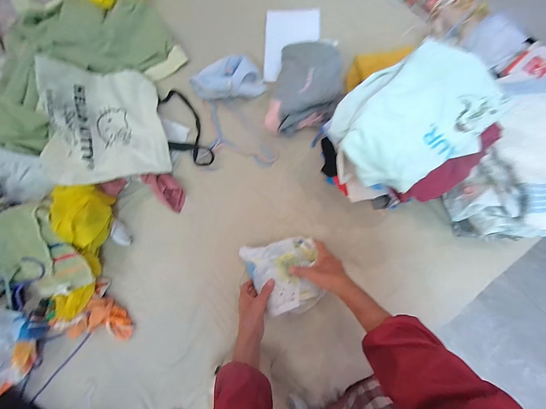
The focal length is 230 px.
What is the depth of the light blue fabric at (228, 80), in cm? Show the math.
Opposite edges: (189, 81), (263, 77)
Actual size ≈ 19.6 cm
Size in pixels = √((263 − 189)² + (81 − 77)²) = 74 px
Depth = focal length × actual size ÷ size in pixels = 230 × 19.6 ÷ 74 = 60.9 cm
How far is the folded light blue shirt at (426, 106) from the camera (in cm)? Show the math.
Opposite edges: (347, 159), (489, 70)
Actual size ≈ 24.3 cm
Size in pixels = √((489 − 347)² + (159 − 70)²) = 168 px
Depth = focal length × actual size ÷ size in pixels = 230 × 24.3 ÷ 168 = 33.3 cm
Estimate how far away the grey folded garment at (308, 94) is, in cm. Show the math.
Opposite edges: (292, 44), (292, 134)
Actual size ≈ 21.7 cm
Size in pixels = 134 − 44 = 90 px
Depth = focal length × actual size ÷ size in pixels = 230 × 21.7 ÷ 90 = 55.5 cm
